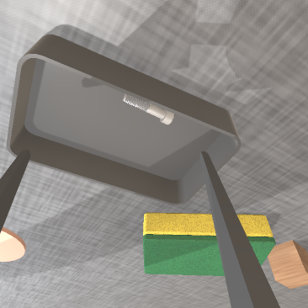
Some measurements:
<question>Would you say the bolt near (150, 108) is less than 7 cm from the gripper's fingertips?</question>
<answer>yes</answer>
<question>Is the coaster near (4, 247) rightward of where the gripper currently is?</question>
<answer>no</answer>
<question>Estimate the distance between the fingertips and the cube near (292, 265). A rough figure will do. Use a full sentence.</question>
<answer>Measured from the fingertips, the cube near (292, 265) is 24 cm away.</answer>
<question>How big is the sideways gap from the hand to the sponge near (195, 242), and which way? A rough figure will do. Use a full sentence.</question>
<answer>Compared with the fingertips, the sponge near (195, 242) sits off to the side by 6 cm right.</answer>
